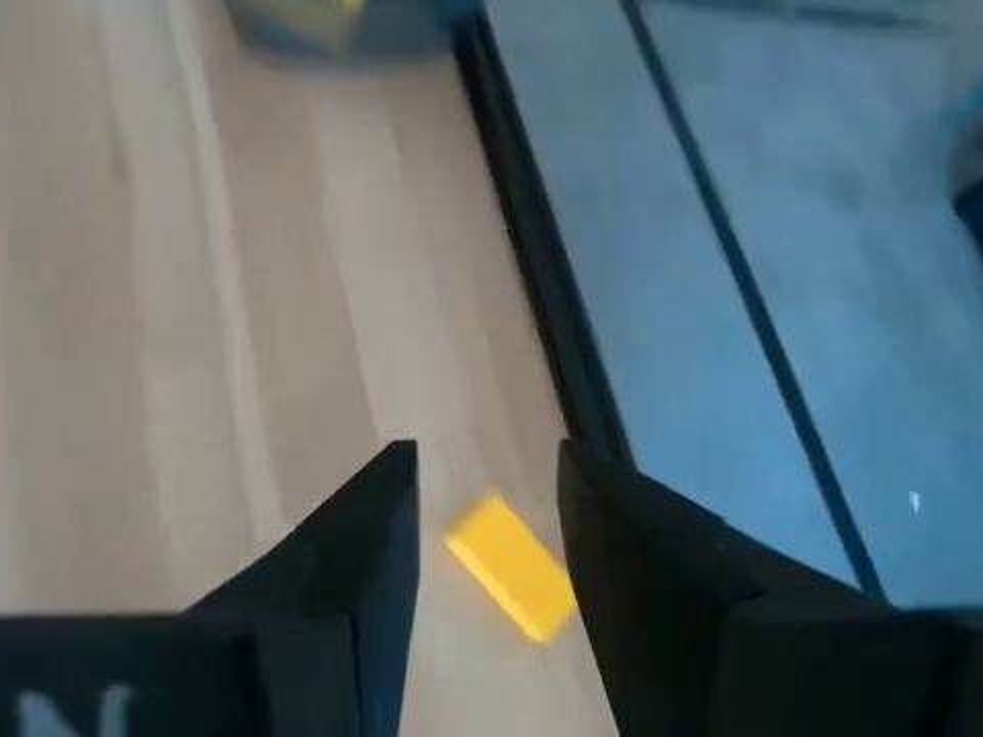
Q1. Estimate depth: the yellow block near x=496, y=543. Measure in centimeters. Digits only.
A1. 29.0

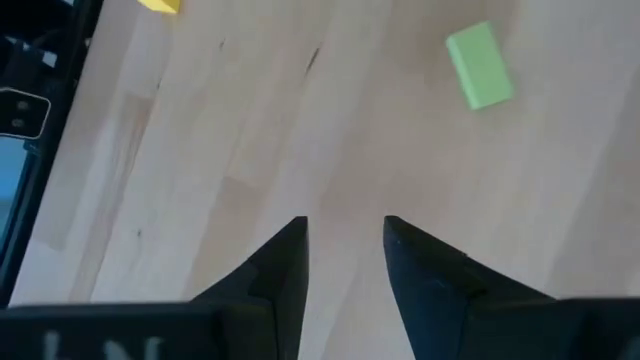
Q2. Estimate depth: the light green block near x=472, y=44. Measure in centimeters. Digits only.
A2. 25.4

